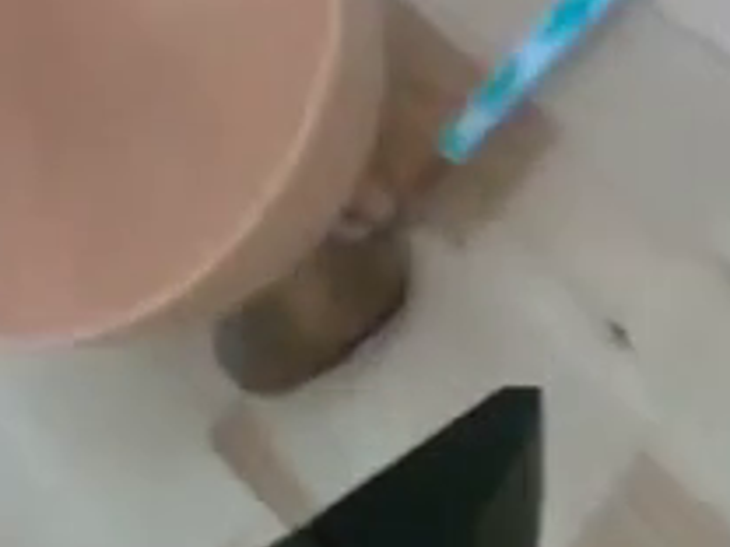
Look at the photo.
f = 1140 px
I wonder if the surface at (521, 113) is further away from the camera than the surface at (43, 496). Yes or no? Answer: No
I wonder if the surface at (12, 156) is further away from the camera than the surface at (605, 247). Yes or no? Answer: Yes
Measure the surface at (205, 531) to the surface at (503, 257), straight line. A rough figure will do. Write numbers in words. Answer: Eleven centimetres
